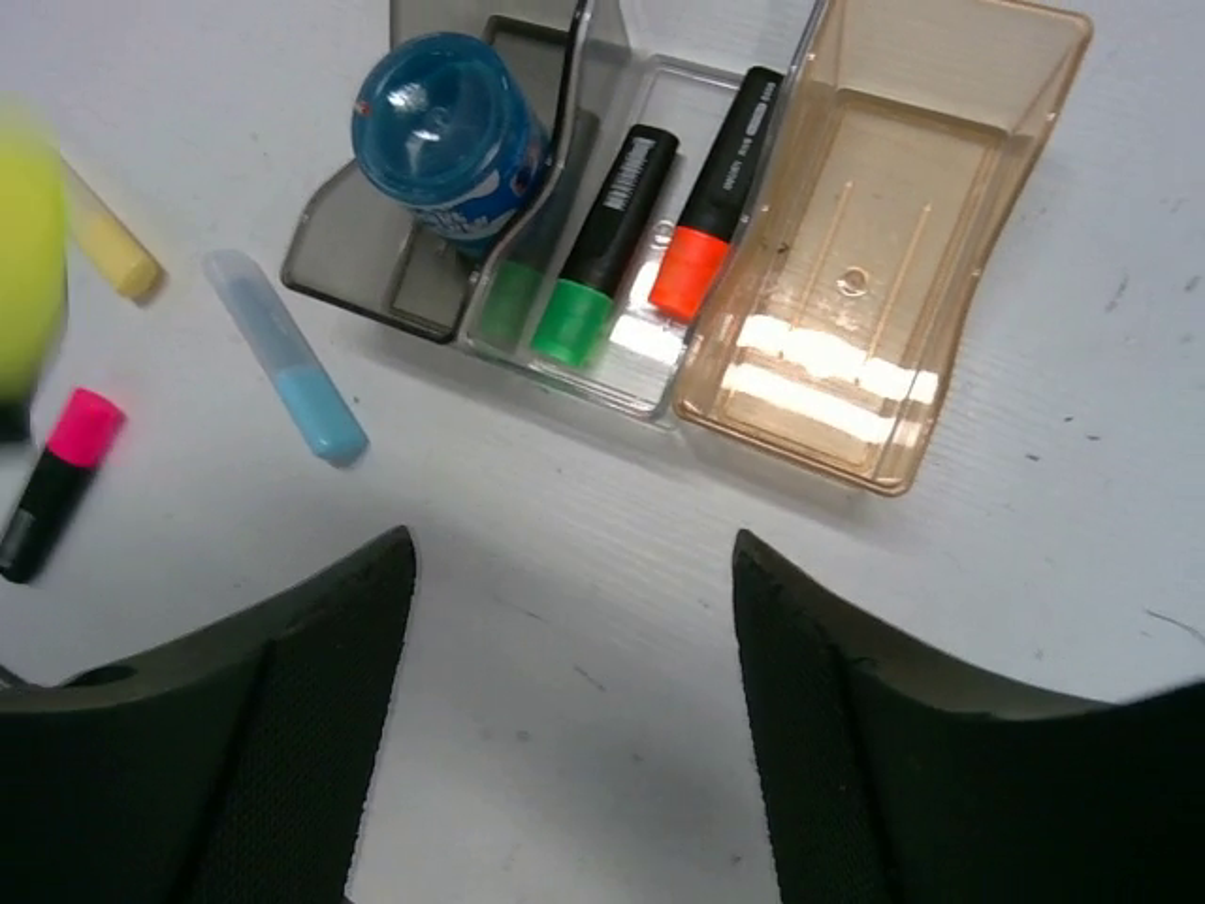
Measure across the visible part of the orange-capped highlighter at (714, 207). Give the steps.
Physical span ≈ 10.6 cm
Opposite edges: (671, 315), (769, 70)
Span in pixels = √((769 - 671)² + (315 - 70)²) = 264 px
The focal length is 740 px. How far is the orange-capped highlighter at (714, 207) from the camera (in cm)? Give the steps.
Depth = focal length × physical span / span in pixels = 740 × 10.6 / 264 = 29.7 cm
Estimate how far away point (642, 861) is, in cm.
30.2
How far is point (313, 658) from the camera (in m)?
0.097
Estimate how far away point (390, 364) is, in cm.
34.2
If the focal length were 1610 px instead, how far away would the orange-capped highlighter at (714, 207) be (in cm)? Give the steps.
Depth = focal length × physical span / span in pixels = 1610 × 10.6 / 264 = 64.6 cm
